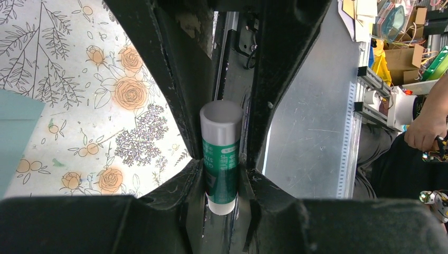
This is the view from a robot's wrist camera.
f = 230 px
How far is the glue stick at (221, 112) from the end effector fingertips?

That's about 54 mm.

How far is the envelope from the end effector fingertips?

That's about 205 mm.

